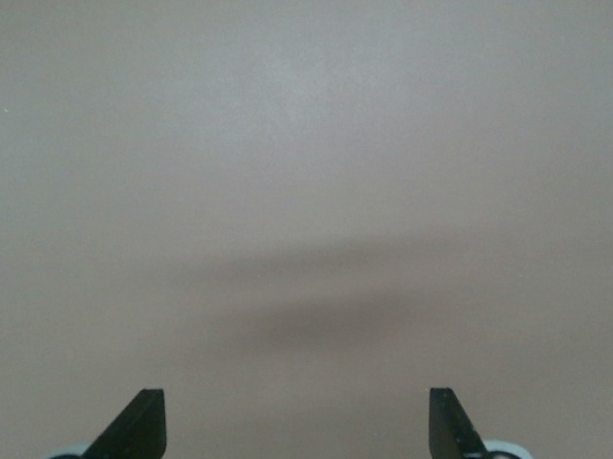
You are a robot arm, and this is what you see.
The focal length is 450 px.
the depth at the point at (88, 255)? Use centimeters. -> Somewhere near 56.2cm.
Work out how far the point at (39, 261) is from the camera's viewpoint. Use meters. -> Its depth is about 0.565m.
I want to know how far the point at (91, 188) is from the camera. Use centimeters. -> Roughly 54.8cm.
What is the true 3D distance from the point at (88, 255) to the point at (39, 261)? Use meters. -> Approximately 0.061m.
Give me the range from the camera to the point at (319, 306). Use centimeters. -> Roughly 57.1cm.
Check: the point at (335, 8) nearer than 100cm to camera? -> yes
